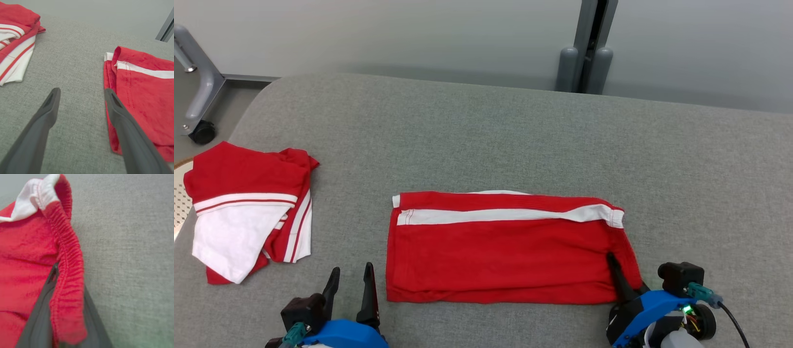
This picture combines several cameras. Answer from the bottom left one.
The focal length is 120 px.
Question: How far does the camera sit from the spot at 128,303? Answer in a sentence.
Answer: The spot at 128,303 sits about 0.081 meters away.

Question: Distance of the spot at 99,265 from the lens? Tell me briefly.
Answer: Roughly 0.099 meters from the viewpoint.

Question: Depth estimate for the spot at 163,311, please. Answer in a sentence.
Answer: It's roughly 0.076 meters from the lens.

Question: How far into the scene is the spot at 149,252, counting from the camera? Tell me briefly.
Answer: Depth: 0.099 meters.

